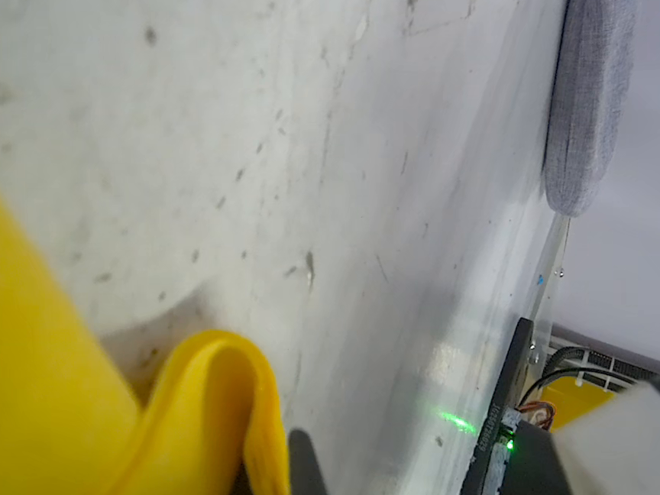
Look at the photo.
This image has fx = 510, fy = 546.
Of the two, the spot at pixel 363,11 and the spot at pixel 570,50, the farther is the spot at pixel 570,50.
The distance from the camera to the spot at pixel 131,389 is 6.8 cm.
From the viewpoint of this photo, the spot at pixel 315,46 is 8.4 cm away.
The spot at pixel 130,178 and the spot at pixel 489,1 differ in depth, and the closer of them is the spot at pixel 130,178.
